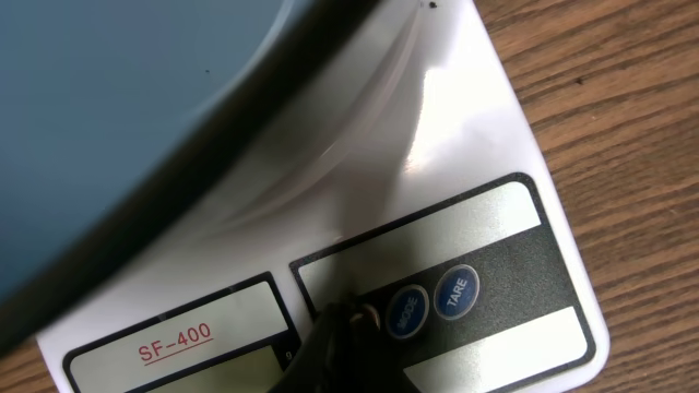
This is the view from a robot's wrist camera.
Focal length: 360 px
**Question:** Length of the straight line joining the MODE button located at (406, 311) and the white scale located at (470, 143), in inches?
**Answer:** 1.9 inches.

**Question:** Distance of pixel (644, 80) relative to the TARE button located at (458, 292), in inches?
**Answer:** 3.5 inches.

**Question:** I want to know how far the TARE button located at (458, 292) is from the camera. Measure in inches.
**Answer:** 3.8 inches.

